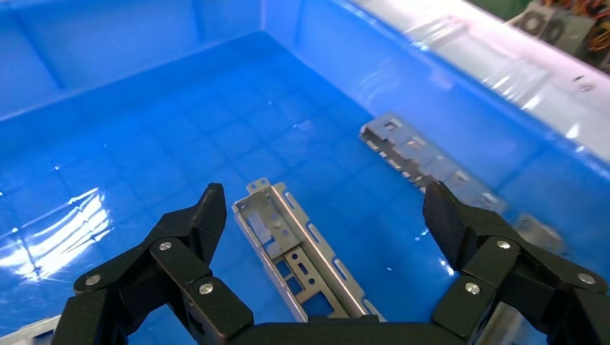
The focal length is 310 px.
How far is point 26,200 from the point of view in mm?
198

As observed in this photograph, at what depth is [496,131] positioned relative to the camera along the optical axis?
0.692 ft

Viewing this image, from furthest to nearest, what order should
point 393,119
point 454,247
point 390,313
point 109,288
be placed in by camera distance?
point 393,119
point 390,313
point 454,247
point 109,288

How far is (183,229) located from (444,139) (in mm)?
204

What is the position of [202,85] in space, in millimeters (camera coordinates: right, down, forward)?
(-92, -81, 278)

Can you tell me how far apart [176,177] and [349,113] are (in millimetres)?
154

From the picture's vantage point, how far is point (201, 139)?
0.242 m

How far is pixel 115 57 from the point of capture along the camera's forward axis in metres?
0.259

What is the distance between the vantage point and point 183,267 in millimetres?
94

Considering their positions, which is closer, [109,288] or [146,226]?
[109,288]

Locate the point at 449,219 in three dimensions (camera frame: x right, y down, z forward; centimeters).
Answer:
(6.1, 1.9, 13.4)

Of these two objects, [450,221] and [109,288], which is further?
[450,221]

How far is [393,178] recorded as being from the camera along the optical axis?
24.0 cm

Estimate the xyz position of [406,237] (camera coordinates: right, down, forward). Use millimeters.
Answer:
(69, 42, 213)

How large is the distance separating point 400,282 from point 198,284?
0.145 metres

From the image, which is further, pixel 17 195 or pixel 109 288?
pixel 17 195

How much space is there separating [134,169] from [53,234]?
60 mm

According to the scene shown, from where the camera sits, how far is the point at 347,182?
0.234 meters

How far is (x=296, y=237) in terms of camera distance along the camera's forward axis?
0.193 meters

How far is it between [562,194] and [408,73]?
0.427ft

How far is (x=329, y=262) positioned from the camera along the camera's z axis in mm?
183

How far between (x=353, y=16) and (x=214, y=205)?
198 millimetres

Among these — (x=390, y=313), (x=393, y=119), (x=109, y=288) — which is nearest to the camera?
(x=109, y=288)
